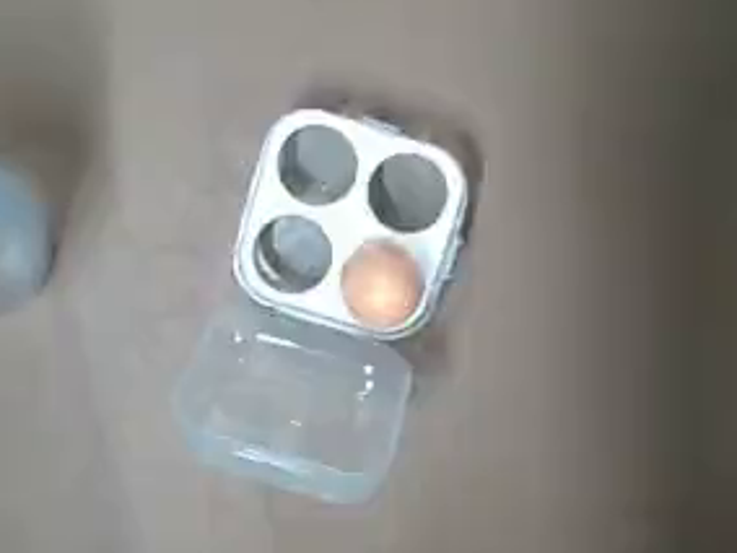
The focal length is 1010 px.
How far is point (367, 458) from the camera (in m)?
0.447
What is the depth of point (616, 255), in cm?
53.3
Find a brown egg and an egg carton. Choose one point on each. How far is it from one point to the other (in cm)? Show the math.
Brown egg: at (377, 276), depth ≈ 49.3 cm
Egg carton: at (343, 183), depth ≈ 51.6 cm
Offset across the image ≈ 5.2 cm
Depth offset = 51.6 - 49.3 = 2.3 cm
Total distance = sqrt(offset across the image^2 + depth offset^2) = sqrt(5.2^2 + 2.3^2) = 5.7 cm
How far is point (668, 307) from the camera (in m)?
0.538
